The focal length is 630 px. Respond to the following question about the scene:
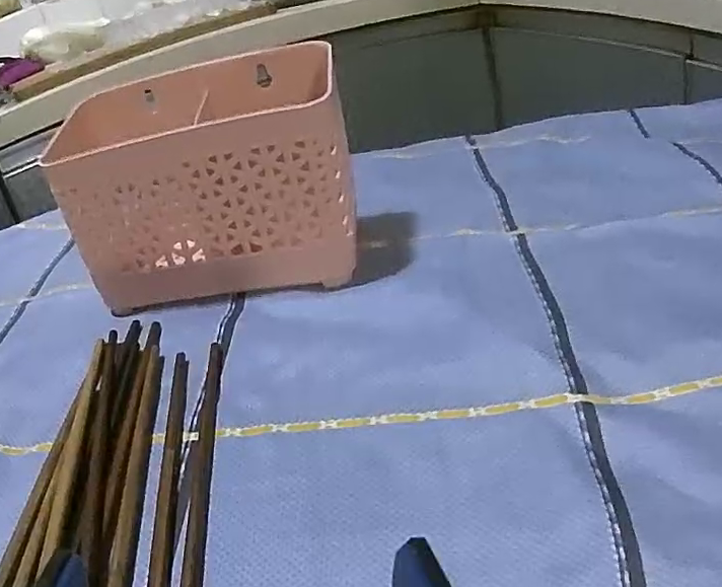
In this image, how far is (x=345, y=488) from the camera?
0.724 feet

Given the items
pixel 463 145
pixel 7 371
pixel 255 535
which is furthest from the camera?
pixel 463 145

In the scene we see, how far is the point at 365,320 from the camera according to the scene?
1.008 ft

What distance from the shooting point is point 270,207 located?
316 millimetres

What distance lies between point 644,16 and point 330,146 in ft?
1.861

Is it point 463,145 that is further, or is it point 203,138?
point 463,145

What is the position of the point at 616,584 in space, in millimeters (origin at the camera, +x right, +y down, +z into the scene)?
(84, 85, 169)

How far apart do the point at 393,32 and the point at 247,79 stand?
56.5cm

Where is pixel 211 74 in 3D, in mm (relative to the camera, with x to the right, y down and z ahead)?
(-86, -138, 364)

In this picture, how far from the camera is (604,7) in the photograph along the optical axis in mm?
691

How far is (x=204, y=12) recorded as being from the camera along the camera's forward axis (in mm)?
834

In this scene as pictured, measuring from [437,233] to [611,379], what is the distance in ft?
0.521

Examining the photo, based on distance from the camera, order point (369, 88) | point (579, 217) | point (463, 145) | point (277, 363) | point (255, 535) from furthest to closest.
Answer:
1. point (369, 88)
2. point (463, 145)
3. point (579, 217)
4. point (277, 363)
5. point (255, 535)

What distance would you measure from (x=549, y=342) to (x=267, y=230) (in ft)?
0.498

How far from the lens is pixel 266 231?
32.3cm

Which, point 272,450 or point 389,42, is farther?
point 389,42

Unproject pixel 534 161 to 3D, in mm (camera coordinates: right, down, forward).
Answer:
(134, -103, 459)

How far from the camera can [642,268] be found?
311 mm

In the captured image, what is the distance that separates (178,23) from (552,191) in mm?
633

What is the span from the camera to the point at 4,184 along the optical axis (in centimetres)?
68.3

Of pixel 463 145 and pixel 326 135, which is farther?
pixel 463 145

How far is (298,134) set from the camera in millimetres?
296

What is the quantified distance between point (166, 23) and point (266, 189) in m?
0.652
